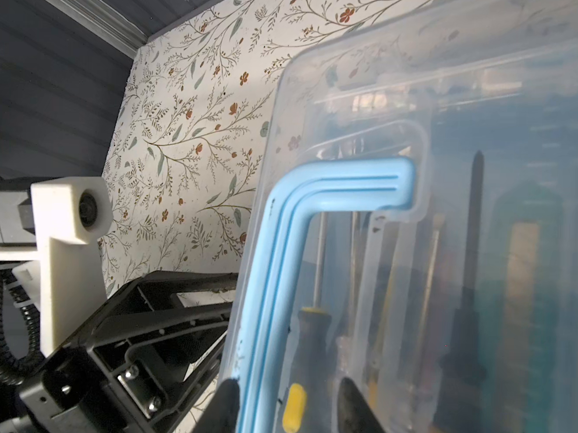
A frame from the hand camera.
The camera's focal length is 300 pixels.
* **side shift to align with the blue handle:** right: 1.2 inches
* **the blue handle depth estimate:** 4.3 inches
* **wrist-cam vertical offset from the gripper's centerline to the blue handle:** up: 2.1 inches
